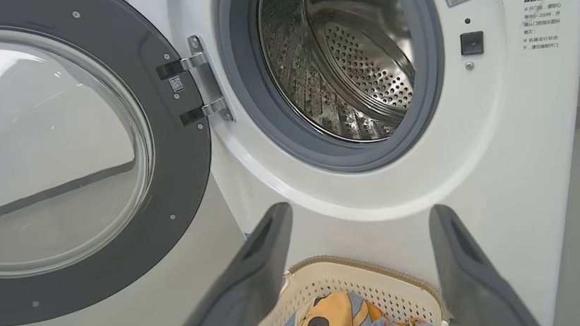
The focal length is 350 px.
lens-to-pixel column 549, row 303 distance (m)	0.40
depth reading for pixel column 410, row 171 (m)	0.45
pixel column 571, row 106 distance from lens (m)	0.28
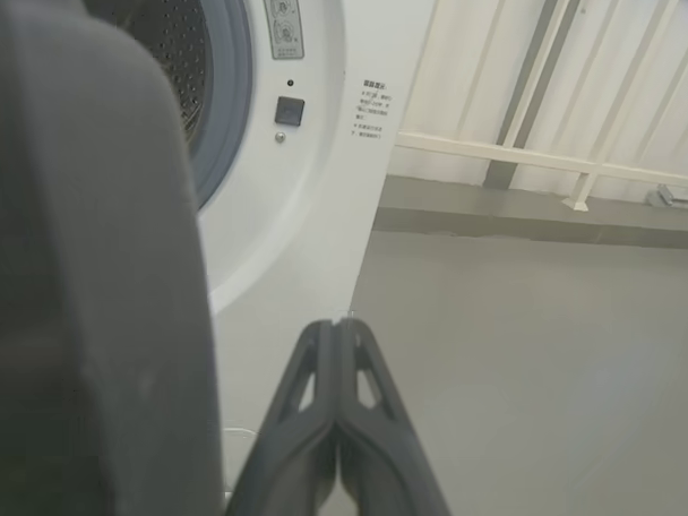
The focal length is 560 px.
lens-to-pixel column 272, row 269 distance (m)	0.50
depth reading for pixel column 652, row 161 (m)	1.66
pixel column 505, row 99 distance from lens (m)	1.52
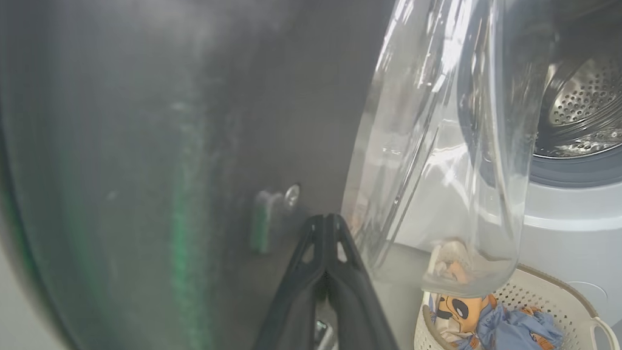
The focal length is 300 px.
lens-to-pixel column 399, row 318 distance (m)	0.58
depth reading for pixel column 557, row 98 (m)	0.41
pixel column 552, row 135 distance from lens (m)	0.44
